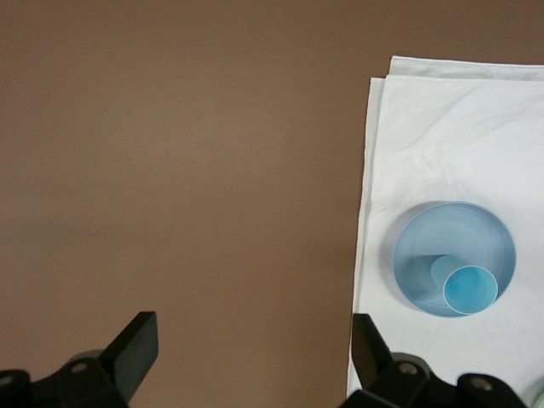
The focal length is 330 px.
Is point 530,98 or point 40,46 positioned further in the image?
point 40,46

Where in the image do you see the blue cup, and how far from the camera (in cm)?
[469, 288], 51.0 cm

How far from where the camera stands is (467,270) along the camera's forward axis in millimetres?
505

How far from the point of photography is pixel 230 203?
23.37 inches

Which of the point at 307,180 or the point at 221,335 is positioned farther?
the point at 221,335

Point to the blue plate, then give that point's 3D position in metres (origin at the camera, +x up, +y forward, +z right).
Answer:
(422, 250), at (-0.080, 0.560, 0.257)

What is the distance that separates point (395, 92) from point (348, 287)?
0.342 meters

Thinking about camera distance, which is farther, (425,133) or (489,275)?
(425,133)

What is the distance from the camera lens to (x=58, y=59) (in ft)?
1.963

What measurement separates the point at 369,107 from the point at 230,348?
0.502 m

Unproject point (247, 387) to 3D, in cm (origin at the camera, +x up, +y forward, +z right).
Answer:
(-35.2, 62.6, -4.7)

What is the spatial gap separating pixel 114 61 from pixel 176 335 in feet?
1.692

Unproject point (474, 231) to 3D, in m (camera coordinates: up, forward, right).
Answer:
(-0.047, 0.547, 0.339)

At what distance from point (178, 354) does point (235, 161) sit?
386 millimetres

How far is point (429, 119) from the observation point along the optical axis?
0.541 m

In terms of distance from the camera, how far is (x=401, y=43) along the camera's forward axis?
0.536 m

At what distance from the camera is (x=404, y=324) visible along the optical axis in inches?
22.89

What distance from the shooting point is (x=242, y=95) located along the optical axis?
1.875 feet

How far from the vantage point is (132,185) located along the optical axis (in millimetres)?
609
